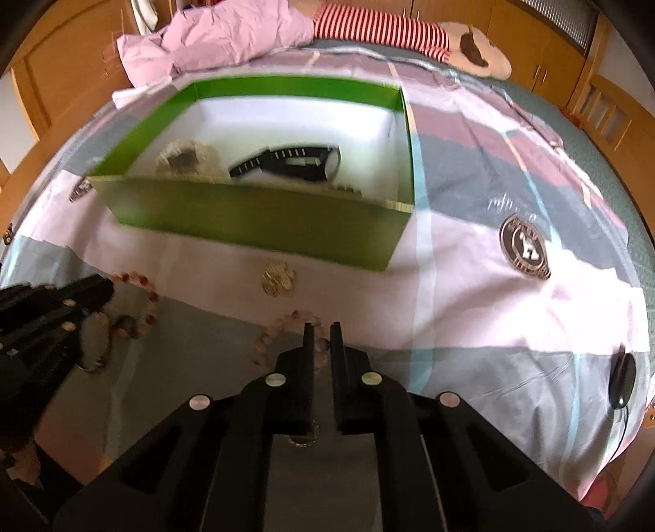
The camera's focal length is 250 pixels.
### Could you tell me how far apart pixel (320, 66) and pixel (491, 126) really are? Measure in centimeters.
39 cm

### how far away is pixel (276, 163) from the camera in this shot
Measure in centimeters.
23 cm

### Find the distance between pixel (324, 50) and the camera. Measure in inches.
20 in

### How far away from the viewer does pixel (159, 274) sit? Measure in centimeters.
18 cm

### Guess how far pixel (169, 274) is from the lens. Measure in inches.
7 in

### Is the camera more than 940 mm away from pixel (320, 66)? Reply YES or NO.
NO

